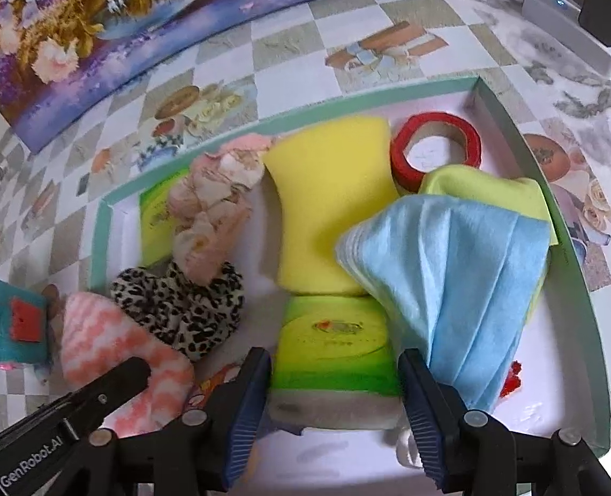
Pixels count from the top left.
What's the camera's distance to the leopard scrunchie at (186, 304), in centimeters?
17.7
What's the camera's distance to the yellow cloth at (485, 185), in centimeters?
11.4
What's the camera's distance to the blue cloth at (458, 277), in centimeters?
9.6
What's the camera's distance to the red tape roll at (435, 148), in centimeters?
19.0
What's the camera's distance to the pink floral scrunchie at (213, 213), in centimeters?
16.1
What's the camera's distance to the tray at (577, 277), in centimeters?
12.0
